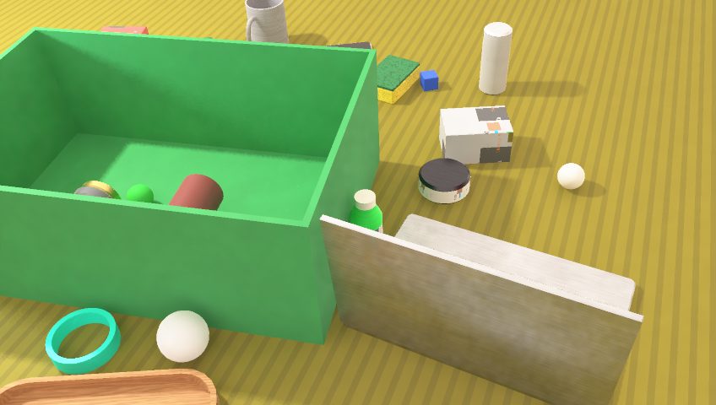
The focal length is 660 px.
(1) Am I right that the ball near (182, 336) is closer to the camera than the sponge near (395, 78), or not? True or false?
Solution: True
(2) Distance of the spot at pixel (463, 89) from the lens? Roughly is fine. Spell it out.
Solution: One hundred thirty-three centimetres
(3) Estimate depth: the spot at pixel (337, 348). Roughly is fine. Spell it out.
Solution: Eighty-eight centimetres
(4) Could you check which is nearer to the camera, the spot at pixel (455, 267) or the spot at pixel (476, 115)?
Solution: The spot at pixel (455, 267)
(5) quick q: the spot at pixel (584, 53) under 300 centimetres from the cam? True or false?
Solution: True
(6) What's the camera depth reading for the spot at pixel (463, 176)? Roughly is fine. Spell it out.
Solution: One hundred seven centimetres
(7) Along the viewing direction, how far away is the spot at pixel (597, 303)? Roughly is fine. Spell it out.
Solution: Sixty-four centimetres
